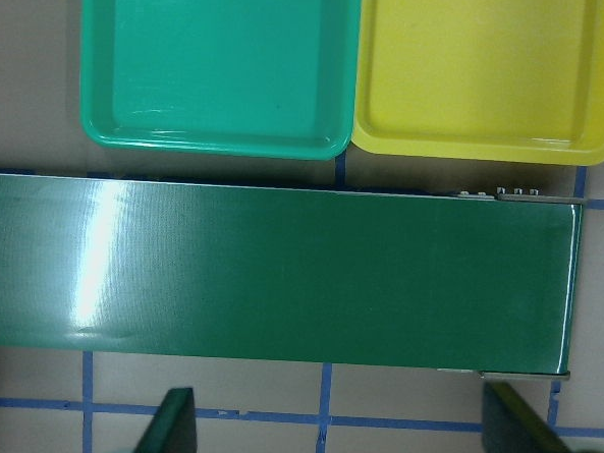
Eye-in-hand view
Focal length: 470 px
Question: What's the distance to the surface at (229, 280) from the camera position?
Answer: ~0.411m.

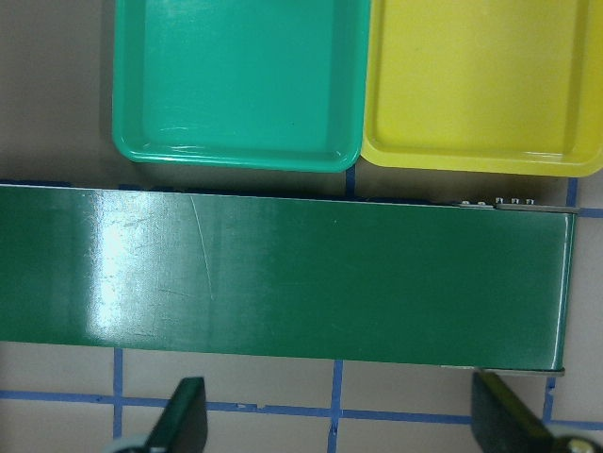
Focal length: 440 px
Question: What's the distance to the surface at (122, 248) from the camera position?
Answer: ~0.413m.

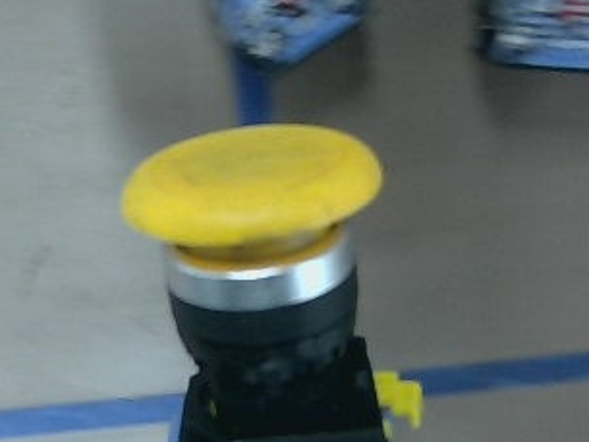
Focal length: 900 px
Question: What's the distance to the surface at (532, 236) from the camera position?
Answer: ~0.273m.

